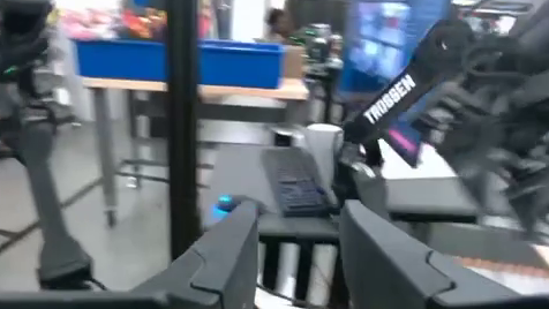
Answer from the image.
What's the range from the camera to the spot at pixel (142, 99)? 2.63 m
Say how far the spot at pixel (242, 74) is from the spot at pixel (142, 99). 0.91 m
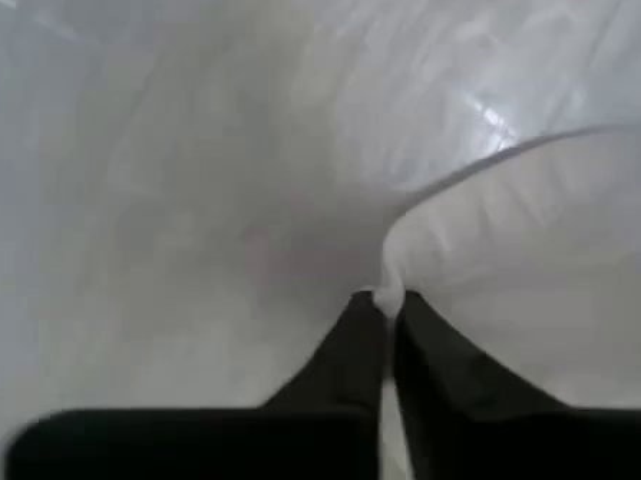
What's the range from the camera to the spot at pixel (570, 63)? 0.09 m
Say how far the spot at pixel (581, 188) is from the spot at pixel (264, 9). 0.08 m
